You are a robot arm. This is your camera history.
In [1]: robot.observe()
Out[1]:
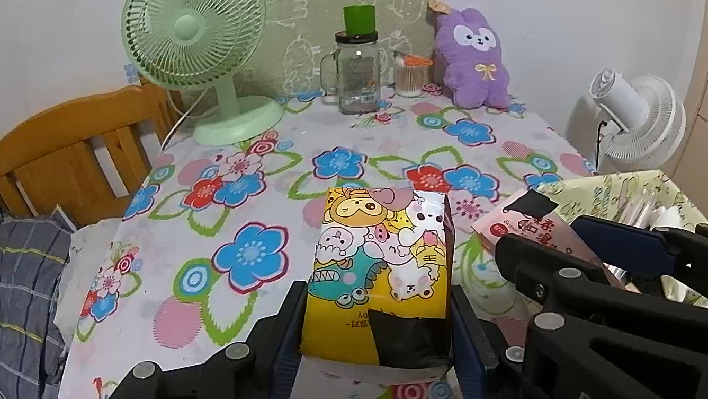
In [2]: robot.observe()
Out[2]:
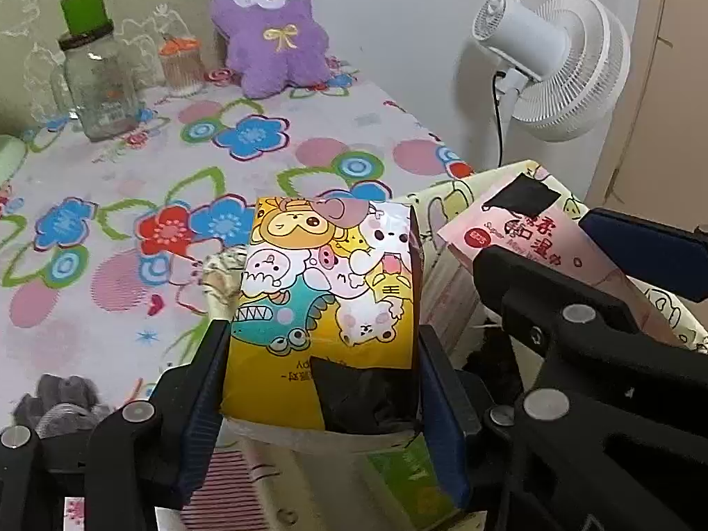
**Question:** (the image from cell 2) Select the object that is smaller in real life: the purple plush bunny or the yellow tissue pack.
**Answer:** the yellow tissue pack

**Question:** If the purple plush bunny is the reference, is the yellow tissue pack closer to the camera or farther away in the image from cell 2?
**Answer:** closer

